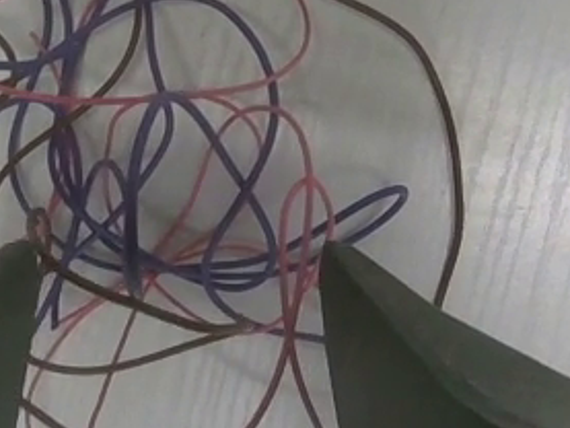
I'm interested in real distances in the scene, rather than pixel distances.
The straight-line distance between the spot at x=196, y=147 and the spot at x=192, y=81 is 1.7 centimetres.
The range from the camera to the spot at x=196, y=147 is 20.5 centimetres.
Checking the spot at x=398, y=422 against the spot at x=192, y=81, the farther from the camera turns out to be the spot at x=192, y=81.
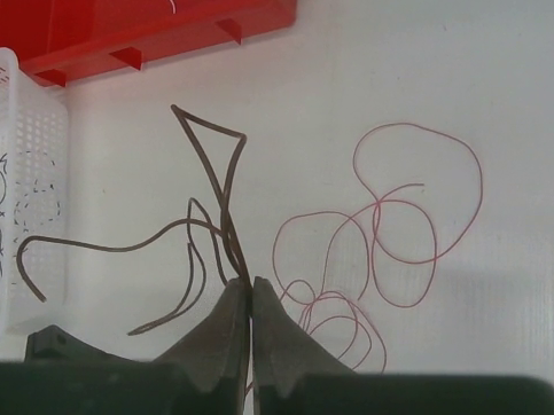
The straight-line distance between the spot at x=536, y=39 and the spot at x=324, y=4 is 19.2 centimetres.
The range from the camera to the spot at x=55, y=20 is 65.1 centimetres.
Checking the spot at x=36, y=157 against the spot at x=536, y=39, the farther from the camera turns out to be the spot at x=36, y=157.
